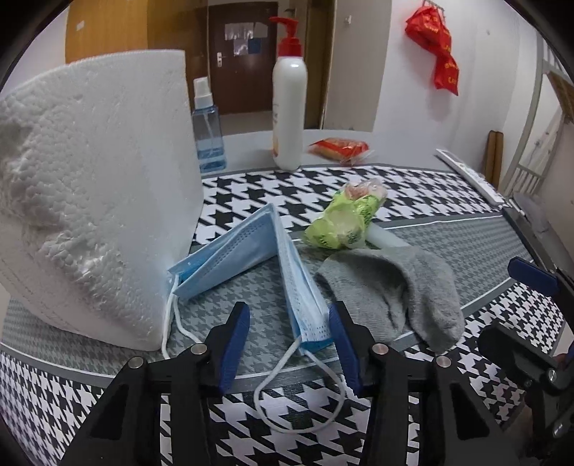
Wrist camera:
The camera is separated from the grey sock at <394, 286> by 0.144 m.
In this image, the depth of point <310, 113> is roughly 2.337 m.
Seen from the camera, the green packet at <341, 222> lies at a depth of 0.156 m.
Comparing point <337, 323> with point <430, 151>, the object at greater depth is point <430, 151>.
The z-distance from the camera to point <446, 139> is 1.207 m.
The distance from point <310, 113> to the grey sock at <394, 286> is 2.776 m.
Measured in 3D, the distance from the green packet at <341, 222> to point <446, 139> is 1.767 m.
